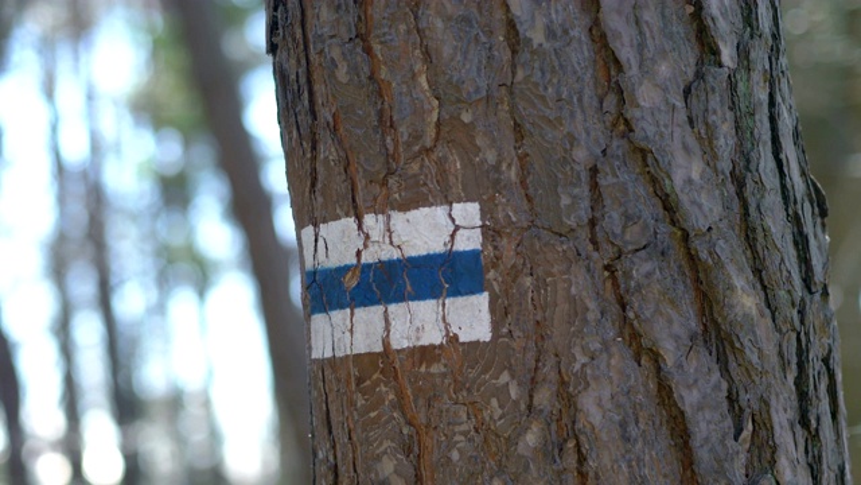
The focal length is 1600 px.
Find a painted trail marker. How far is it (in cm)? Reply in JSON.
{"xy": [396, 280], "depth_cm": 109.7}
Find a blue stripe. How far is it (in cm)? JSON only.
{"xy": [397, 280], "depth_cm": 109.6}
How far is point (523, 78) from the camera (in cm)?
107.8
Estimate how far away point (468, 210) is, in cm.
107.8
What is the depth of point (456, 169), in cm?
108.2
